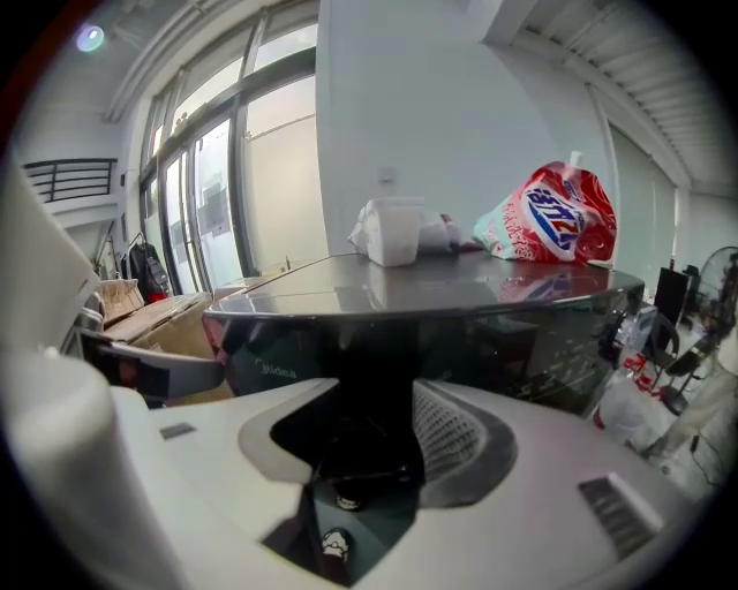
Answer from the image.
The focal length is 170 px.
Question: Along the viewing direction, how far away is the white pack at pixel (x=392, y=232)?
Answer: 0.227 meters

Question: Could you estimate how far point (x=369, y=305) is from the camera?
Answer: 0.124 meters

Question: which is nearer, point (x=303, y=203) or point (x=288, y=347)
Answer: point (x=288, y=347)

Question: how far point (x=269, y=235) from the white pack at pixel (x=392, y=232)
Answer: 1.476 meters

Question: the depth at point (x=290, y=150)?
Answer: 1.059 meters

Question: Tell me how far into the scene point (x=268, y=220) sits, measured from the camera.
Answer: 1.255 meters

